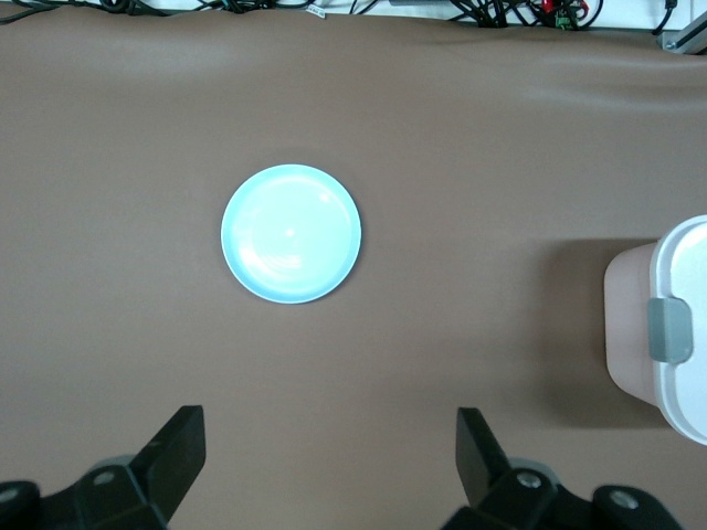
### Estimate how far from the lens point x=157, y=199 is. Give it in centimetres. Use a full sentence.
From the lens, point x=157, y=199 is about 58.6 centimetres away.

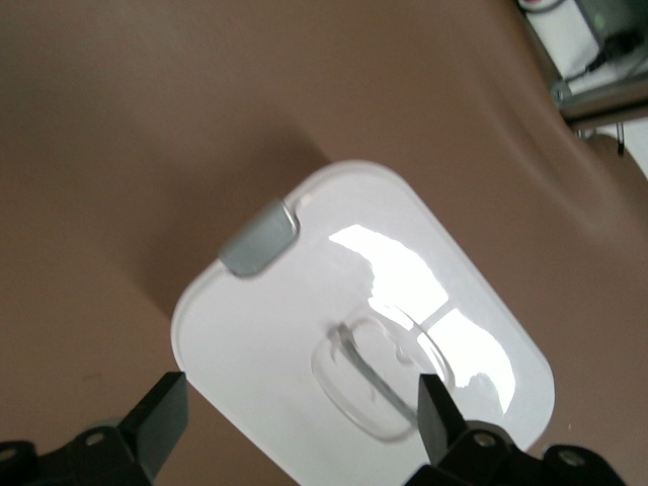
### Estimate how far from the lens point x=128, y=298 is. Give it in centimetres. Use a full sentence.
From the lens, point x=128, y=298 is about 43.5 centimetres away.

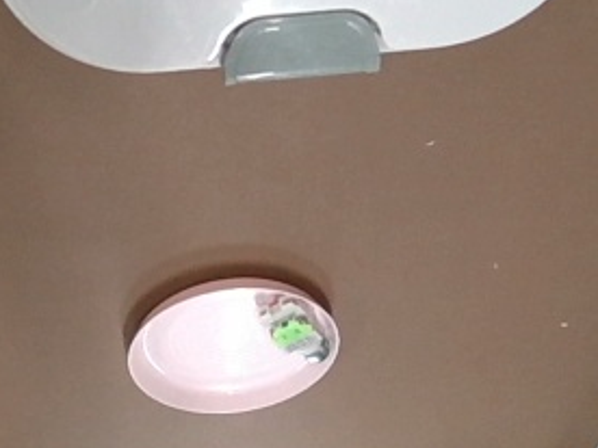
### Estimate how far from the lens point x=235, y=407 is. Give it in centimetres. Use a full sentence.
From the lens, point x=235, y=407 is about 78.7 centimetres away.

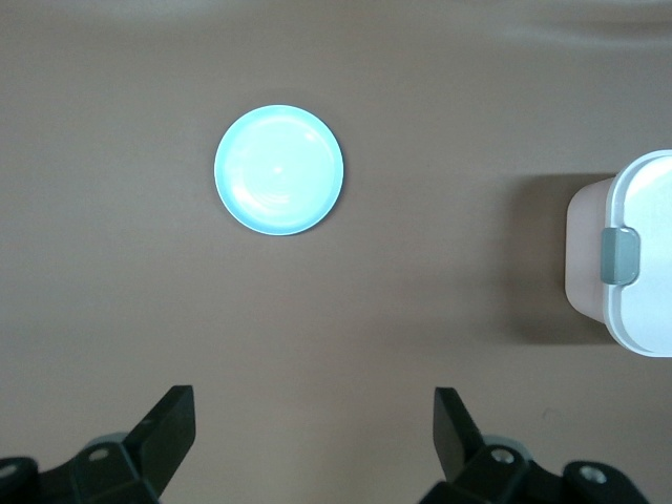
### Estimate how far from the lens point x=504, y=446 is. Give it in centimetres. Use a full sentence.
From the lens, point x=504, y=446 is about 11.0 centimetres away.

